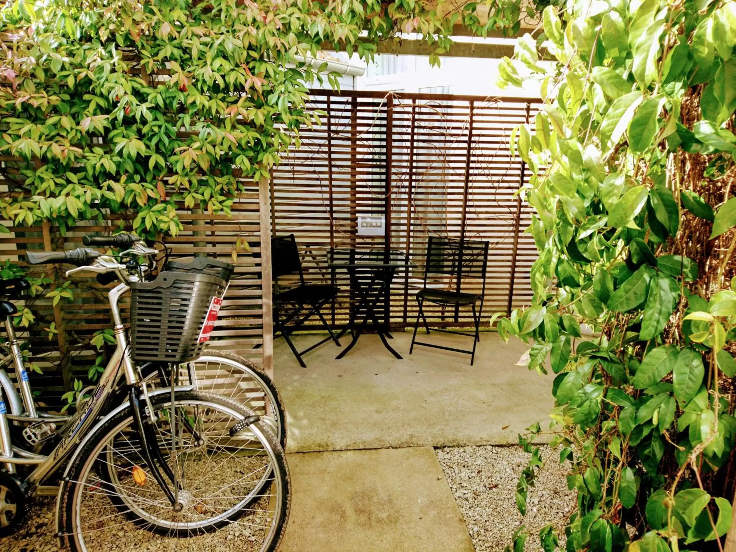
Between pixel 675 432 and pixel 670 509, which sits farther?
pixel 675 432

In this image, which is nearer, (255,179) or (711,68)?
(711,68)

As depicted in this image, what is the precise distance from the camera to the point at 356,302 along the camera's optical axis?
187 inches

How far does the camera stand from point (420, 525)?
2074 mm

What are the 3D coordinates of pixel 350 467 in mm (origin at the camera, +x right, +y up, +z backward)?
(-96, -1085, -2498)

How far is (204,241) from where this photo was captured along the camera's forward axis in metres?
2.41

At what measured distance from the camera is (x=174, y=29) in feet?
6.77

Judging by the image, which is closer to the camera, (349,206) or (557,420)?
(557,420)

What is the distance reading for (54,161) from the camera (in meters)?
2.14

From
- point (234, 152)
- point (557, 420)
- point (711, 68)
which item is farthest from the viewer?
point (234, 152)

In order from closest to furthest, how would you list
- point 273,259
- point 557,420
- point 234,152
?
1. point 557,420
2. point 234,152
3. point 273,259

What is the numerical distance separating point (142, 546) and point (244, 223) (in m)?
1.60

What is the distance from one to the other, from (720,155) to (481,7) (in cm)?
335

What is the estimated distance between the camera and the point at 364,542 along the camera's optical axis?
6.47 ft

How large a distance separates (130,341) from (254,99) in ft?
4.36

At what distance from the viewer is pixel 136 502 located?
204 centimetres

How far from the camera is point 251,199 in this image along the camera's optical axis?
8.04 ft

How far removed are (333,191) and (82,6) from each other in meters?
2.68

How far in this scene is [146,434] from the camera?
166cm

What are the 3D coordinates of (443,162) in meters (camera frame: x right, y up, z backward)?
(0.77, 1.16, -4.50)

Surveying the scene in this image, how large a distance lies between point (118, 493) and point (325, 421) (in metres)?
1.30

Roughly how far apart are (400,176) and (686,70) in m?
3.92

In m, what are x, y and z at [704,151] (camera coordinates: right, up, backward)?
(0.59, 0.22, -0.77)
